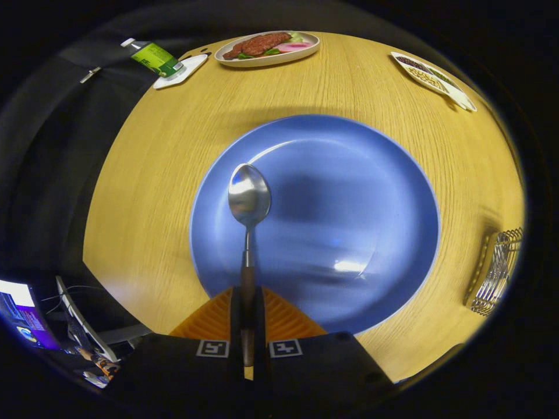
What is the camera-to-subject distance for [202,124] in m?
0.211

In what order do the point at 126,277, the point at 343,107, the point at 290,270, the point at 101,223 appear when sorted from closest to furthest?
the point at 290,270, the point at 343,107, the point at 126,277, the point at 101,223

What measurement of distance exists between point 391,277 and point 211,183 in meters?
0.173

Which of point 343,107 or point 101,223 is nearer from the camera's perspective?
point 343,107

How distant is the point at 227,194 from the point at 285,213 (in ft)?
0.181

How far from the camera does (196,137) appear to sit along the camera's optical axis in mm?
206

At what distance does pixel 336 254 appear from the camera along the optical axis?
0.139 m

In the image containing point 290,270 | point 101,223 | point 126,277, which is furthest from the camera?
point 101,223

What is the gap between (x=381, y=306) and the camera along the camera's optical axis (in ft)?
0.373

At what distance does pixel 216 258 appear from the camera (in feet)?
0.504

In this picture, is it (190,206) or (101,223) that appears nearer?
(190,206)

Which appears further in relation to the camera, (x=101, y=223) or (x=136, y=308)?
(x=101, y=223)

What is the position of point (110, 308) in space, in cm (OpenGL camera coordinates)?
(-87.7, -61.7, -57.4)

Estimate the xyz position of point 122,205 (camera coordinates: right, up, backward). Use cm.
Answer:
(-23.4, 1.0, -21.7)

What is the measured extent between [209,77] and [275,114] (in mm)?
205

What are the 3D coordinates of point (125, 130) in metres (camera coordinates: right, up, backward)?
(-0.322, 0.207, -0.278)

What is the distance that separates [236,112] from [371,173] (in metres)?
0.173

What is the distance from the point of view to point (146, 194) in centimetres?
20.6

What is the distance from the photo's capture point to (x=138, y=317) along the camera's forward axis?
180mm

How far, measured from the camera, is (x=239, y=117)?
0.652 ft

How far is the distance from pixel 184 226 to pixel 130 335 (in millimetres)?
1149

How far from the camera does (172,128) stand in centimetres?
22.6

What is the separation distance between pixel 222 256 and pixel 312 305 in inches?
3.55
